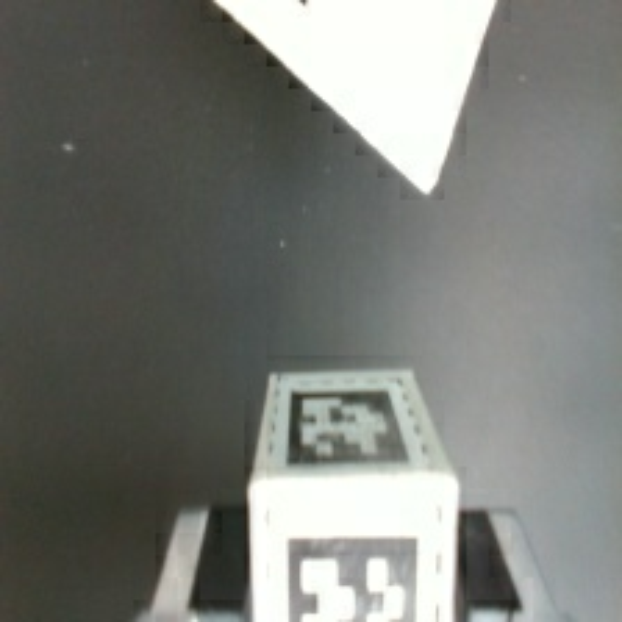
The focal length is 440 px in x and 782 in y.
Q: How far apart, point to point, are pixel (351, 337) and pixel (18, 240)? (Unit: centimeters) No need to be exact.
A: 10 centimeters.
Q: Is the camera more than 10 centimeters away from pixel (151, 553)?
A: Yes.
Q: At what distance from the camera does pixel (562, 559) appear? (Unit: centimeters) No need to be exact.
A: 16 centimeters.
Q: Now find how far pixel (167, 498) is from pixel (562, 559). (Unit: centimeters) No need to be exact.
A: 14 centimeters.
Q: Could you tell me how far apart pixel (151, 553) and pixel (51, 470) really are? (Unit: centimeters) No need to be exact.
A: 4 centimeters.
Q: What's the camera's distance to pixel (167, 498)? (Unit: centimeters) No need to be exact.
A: 15 centimeters.
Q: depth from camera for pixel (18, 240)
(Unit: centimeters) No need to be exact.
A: 13 centimeters.
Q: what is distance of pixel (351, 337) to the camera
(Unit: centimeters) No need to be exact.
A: 14 centimeters.
